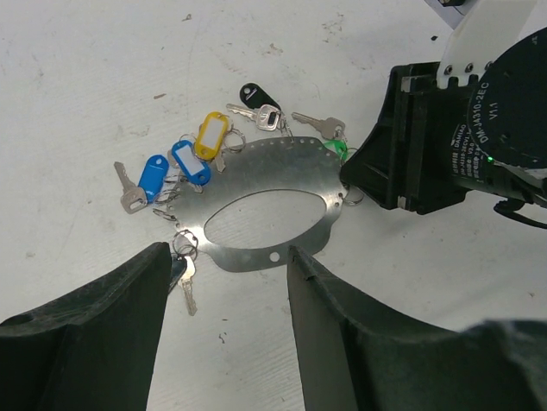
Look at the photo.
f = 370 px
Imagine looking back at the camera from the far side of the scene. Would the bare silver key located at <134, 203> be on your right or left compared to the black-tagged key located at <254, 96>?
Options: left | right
right
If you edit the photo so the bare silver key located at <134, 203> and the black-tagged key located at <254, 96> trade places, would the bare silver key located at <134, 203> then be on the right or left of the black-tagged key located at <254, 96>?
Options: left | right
right
